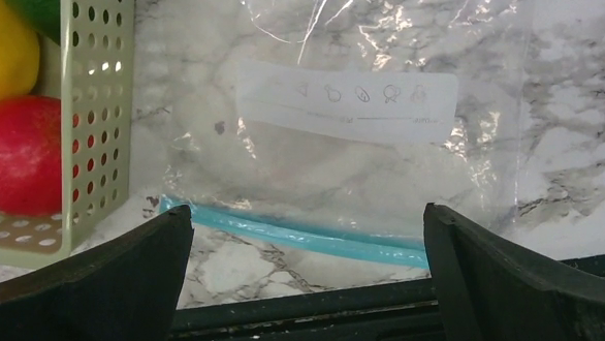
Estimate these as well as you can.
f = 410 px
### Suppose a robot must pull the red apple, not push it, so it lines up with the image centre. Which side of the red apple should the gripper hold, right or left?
Right

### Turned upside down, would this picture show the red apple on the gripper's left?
No

